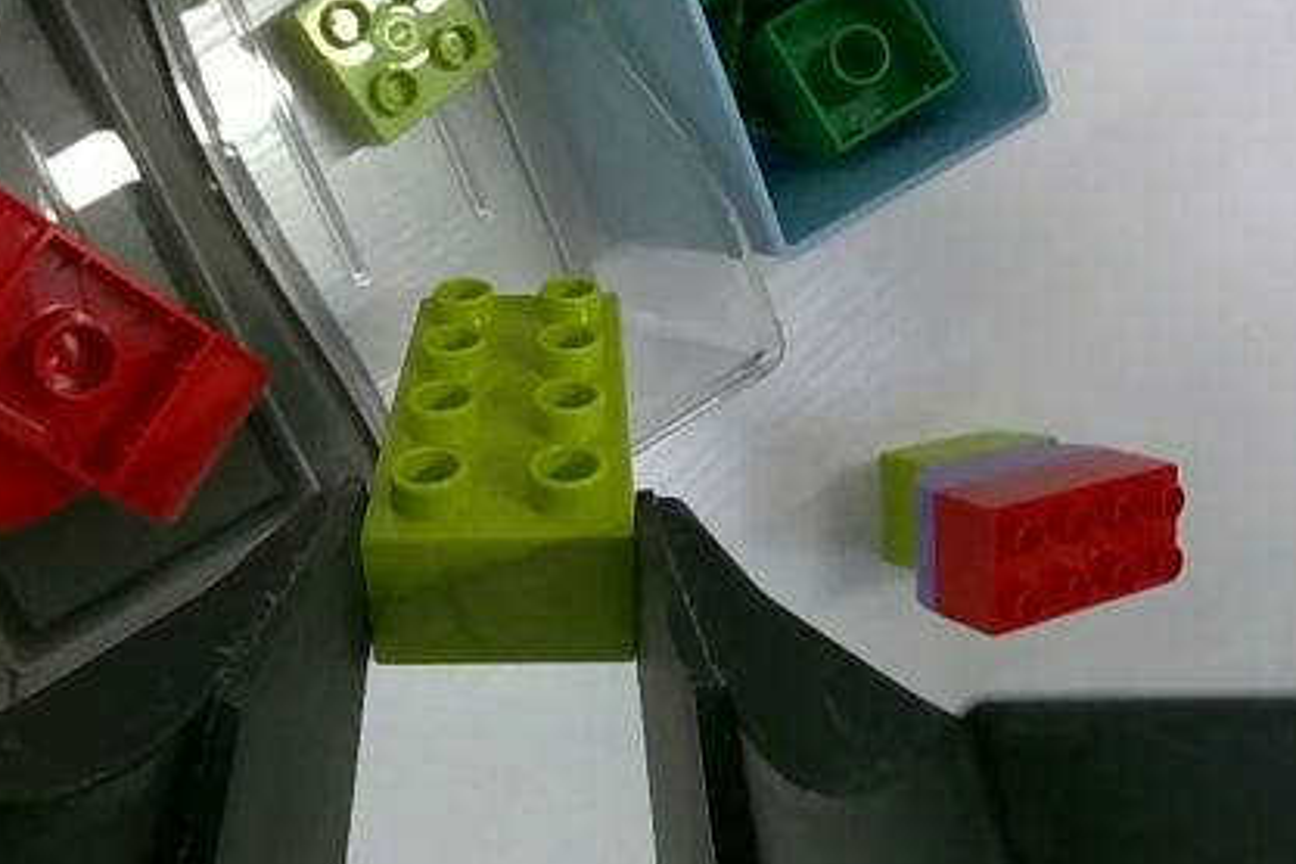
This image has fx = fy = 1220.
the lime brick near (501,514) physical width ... 3.0 centimetres
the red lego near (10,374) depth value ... 18.9 centimetres
